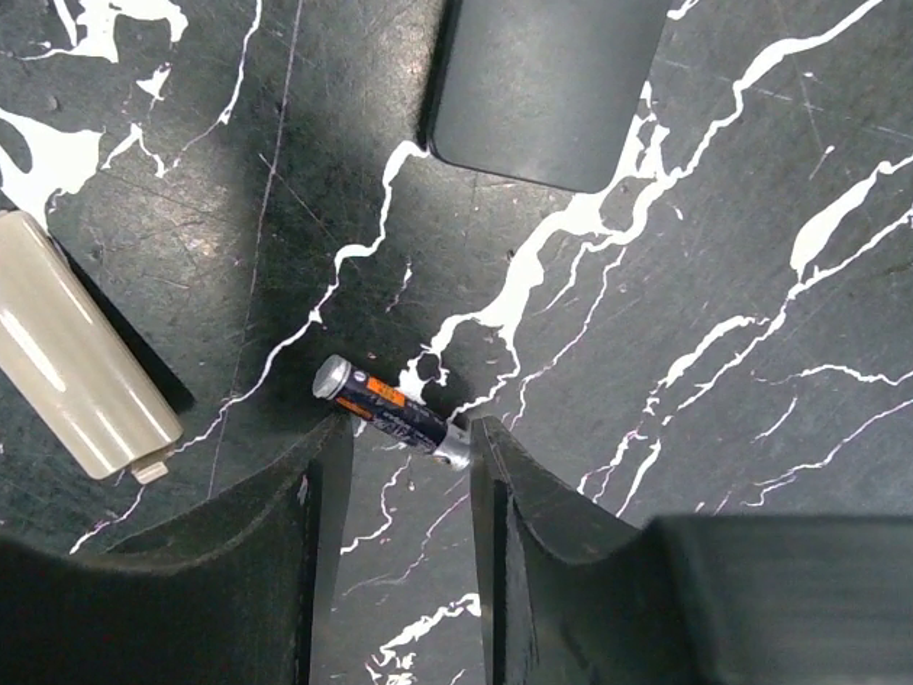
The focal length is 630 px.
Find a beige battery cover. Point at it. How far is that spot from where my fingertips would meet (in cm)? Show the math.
Where the fingertips would meet: pixel (406, 428), depth ≈ 14.9 cm
Beige battery cover: pixel (48, 345), depth ≈ 12.9 cm
Forward = object depth - fingertip depth = 12.9 - 14.9 = -2.0 cm
Right of the fingertips ≈ -7.3 cm
Down from the fingertips ≈ -1.9 cm
Distance = √(forward² + right² + down²) = √((-2.0)² + (-7.3)² + (-1.9)²) = 7.8 cm
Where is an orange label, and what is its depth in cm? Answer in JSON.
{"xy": [393, 412], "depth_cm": 14.8}
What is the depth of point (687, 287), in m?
0.15
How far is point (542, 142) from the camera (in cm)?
12.0
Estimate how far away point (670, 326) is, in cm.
15.8
